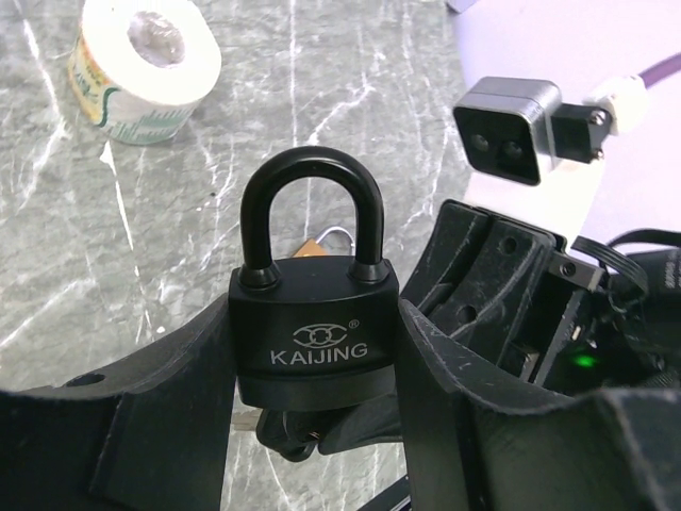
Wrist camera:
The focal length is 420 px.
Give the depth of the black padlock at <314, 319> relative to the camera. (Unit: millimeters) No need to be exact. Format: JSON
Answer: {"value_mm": 123}
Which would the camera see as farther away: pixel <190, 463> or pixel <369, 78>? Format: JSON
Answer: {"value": "pixel <369, 78>"}
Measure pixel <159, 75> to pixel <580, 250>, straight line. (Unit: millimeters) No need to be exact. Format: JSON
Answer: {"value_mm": 307}
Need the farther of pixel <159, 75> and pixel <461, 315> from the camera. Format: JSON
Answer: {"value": "pixel <159, 75>"}
